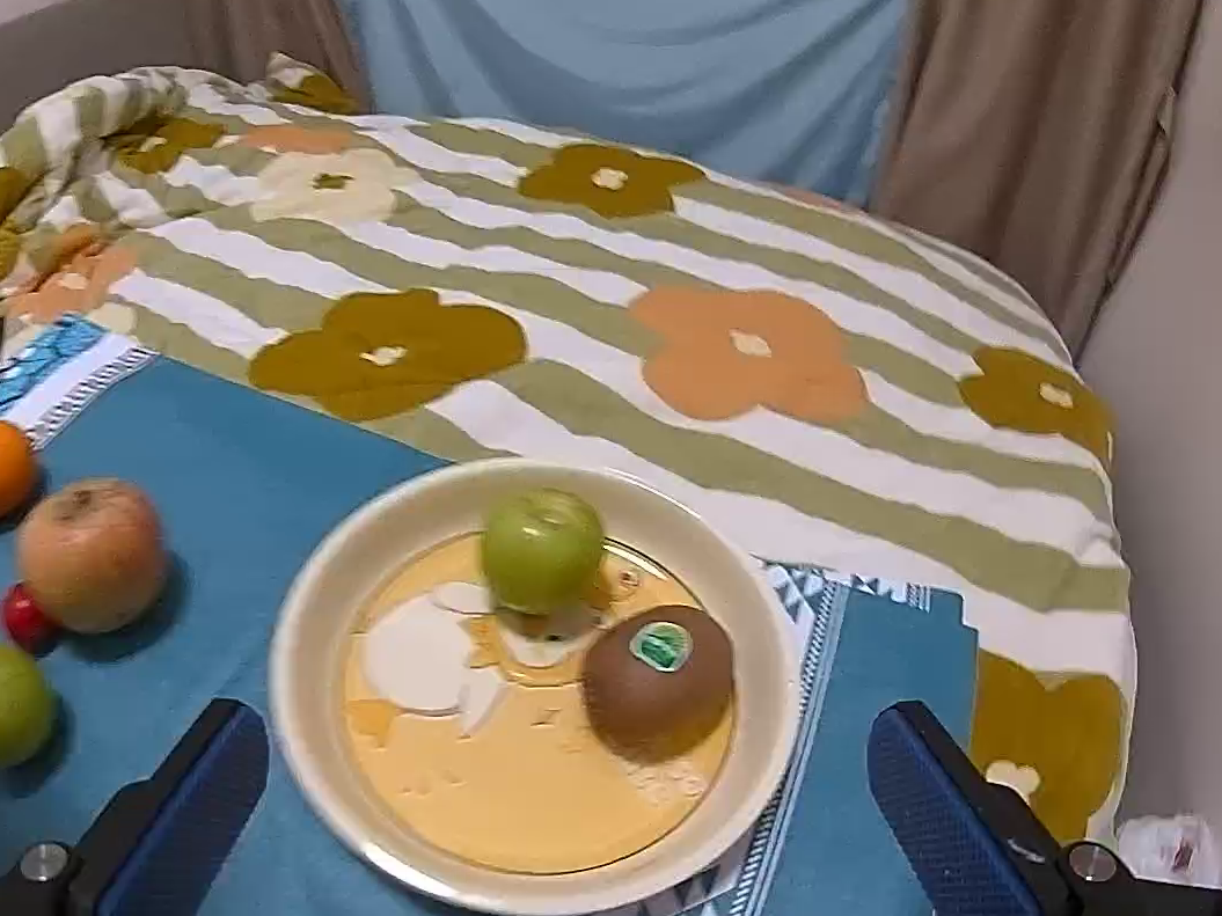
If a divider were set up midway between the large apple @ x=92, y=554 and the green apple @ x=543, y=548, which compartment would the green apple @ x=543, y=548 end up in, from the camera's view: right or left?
Right

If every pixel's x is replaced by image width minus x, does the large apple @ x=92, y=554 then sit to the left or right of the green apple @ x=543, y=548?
Right

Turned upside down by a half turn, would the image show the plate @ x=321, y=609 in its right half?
Yes

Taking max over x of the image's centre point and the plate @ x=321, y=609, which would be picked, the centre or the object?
The centre

